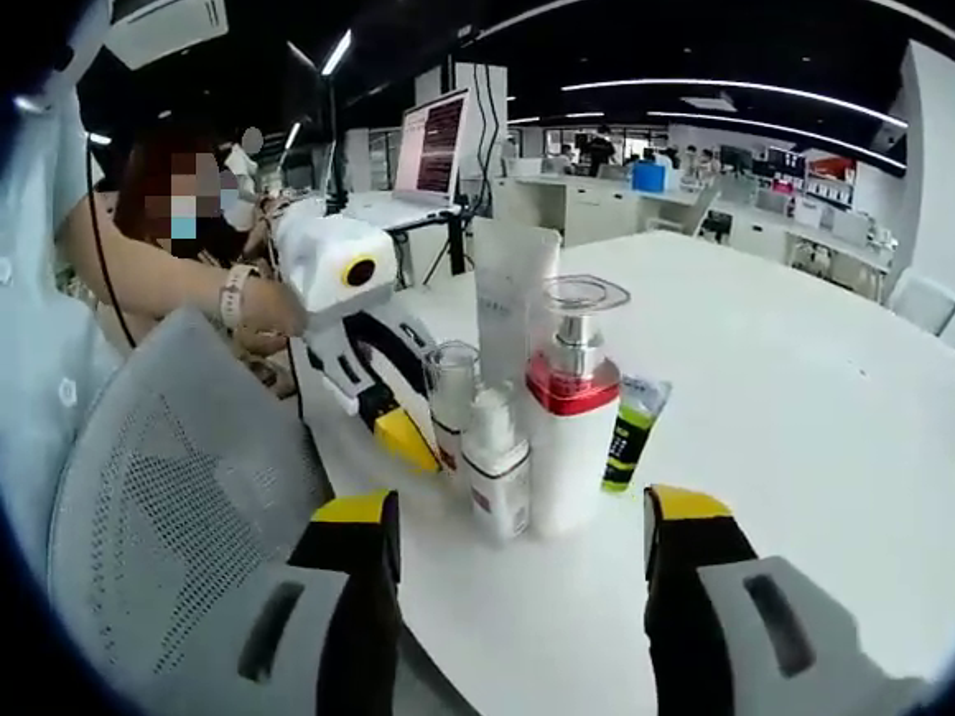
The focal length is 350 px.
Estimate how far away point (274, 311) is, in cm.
22.7
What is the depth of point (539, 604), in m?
0.159
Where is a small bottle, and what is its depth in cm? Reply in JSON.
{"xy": [496, 451], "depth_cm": 15.8}
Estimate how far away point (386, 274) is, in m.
0.231
